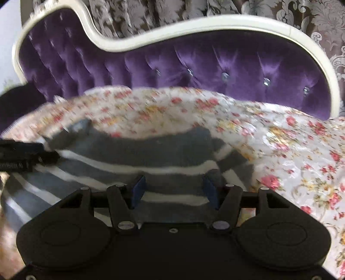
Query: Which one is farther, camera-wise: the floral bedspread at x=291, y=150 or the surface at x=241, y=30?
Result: The surface at x=241, y=30.
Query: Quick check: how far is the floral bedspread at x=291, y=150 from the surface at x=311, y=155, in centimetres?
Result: 3.9 centimetres.
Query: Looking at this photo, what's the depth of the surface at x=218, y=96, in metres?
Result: 0.329 metres.
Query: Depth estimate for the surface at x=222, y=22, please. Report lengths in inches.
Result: 11.1 inches.
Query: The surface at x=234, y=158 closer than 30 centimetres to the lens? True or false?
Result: True.
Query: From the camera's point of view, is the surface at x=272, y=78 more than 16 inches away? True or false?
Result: False.
